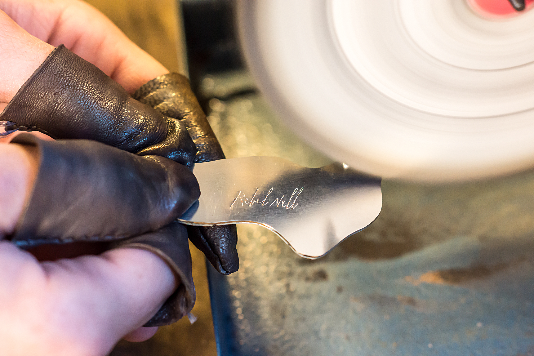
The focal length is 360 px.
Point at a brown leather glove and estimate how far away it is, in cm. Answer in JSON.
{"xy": [208, 148], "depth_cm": 10.4}
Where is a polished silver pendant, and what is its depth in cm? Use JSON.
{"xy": [287, 199], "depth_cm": 9.4}
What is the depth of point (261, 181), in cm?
9.6
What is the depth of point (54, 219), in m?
0.070
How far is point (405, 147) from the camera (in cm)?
9.7
